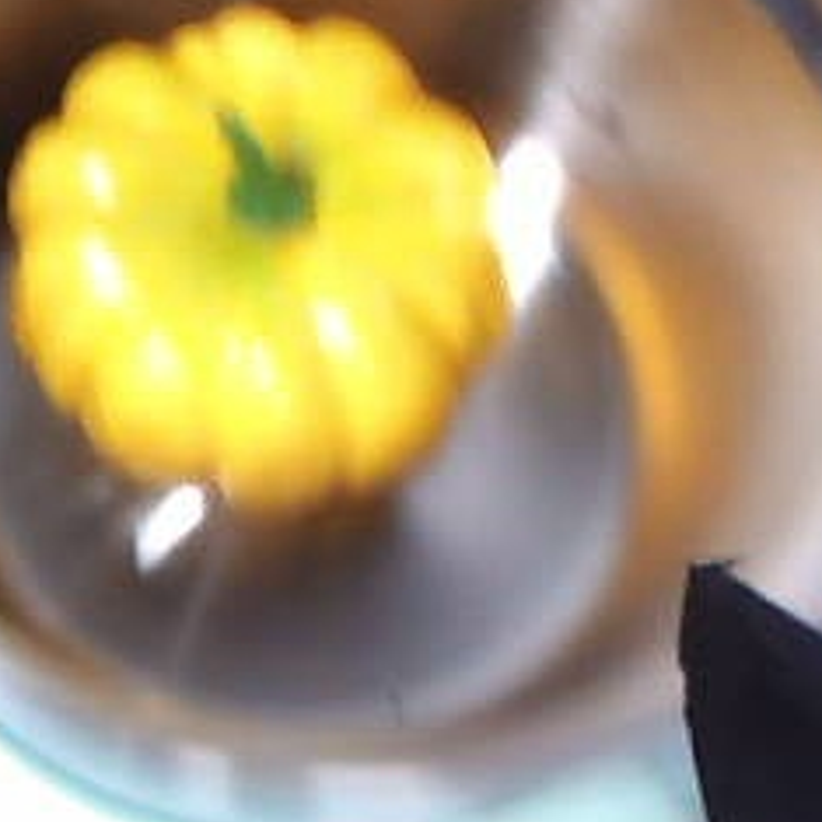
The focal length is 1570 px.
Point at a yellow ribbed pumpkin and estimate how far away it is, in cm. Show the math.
Position in the image: (260, 253)
Opposite edges: (249, 11), (268, 518)
Apparent size = √((268 − 249)² + (518 − 11)²) = 507 px
Physical size ≈ 7.9 cm
Depth = focal length × physical size / apparent size = 1570 × 7.9 / 507 = 24.5 cm
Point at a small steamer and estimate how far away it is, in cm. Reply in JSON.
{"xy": [732, 288], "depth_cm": 23.9}
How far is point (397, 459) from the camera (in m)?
0.235
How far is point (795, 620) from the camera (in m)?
0.110
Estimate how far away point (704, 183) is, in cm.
24.1
